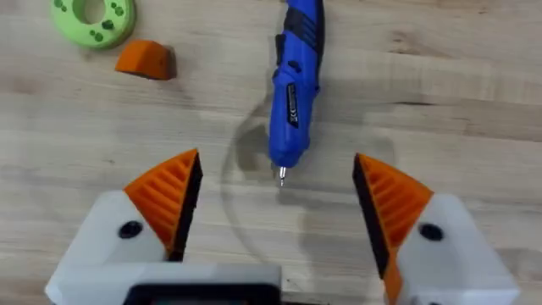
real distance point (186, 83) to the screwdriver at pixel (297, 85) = 139mm
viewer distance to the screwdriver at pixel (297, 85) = 340mm
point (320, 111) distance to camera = 384mm
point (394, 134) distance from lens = 388mm
